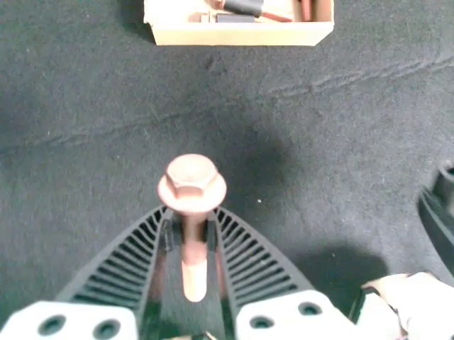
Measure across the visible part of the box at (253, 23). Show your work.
Physical span ~ 15.8 cm
Opposite edges: (145, 23), (333, 23)
Span in pixels = 333 - 145 = 188 px
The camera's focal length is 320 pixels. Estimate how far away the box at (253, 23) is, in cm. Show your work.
Depth = focal length * physical span / span in pixels = 320 * 15.8 / 188 = 26.9 cm
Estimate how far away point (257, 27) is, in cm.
27.6
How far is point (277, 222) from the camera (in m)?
0.30
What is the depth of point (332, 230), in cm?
30.3
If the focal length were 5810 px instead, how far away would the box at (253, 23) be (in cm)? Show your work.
Depth = focal length * physical span / span in pixels = 5810 * 15.8 / 188 = 488.3 cm
